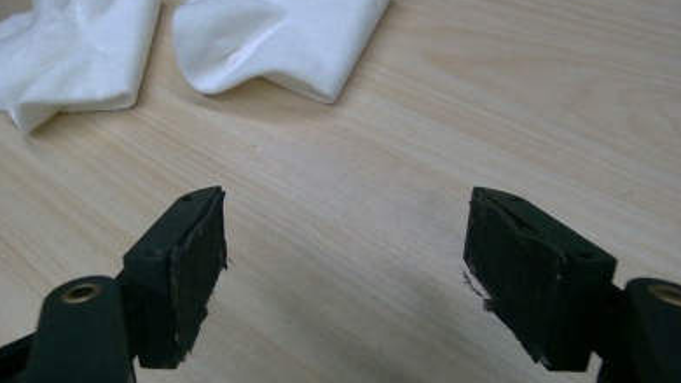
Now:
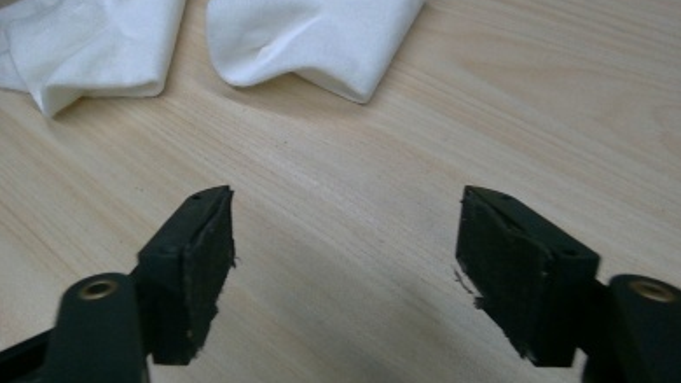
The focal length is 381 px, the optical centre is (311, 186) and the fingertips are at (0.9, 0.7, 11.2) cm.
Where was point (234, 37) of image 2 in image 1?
[202, 46]
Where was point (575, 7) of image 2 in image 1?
out of view
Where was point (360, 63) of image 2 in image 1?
[325, 64]
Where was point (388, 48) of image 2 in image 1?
[353, 47]
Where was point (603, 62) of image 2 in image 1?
[570, 49]
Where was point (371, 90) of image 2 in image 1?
[337, 89]
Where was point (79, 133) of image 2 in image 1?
[55, 148]
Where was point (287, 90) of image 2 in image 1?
[256, 94]
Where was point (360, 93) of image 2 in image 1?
[326, 93]
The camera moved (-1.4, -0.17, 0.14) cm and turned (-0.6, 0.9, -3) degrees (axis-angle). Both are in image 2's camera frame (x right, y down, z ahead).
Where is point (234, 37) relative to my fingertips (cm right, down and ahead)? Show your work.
Same point in image 1: (202, 46)
Lens distortion: small
Corrected for the turn = (202, 46) rotated by (0.6, -0.9, 3) degrees = (203, 35)
Parallax in x = 203 - 234 = -31 px
Pixels from centre = 203 - 311 = -108 px
Depth = (focal length * move right - pixels from centre * move ahead) / parallax = (381 * (-1.4) - (-108) * 0.14) / (-31) = (-533.4 - (-15.12)) / (-31) = -518.28 / (-31) = 16.7 cm
Right of the camera = (x - centre x) * depth / focal length = (234 - 311) * 16.7 / 381 = -3.4 cm
Down from the camera = (y - centre y) * depth / focal length = (37 - 186) * 16.7 / 381 = -6.5 cm
From the fingertips = (right, down, depth) - fingertips = (-3.4, -6.5, 16.7) - (0.9, 0.7, 11.2) = (-4.3, -7.2, 5.5) cm
Is that point where the fingertips would close? no
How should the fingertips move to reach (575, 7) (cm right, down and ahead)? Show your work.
Same point in image 1: out of view, so can't triangulate
Estimated depth: about 18.5 cm
Right of the camera = (x - centre x) * depth / focal length = (575 - 311) * 18.5 / 381 = 12.8 cm
Down from the camera = (y - centre y) * depth / focal length = (7 - 186) * 18.5 / 381 = -8.7 cm
From the fingertips = (right, down, depth) - fingertips = (12.8, -8.7, 18.5) - (0.9, 0.7, 11.2) = (11.9, -9.4, 7.3) cm
Is that point where the fingertips would close? no
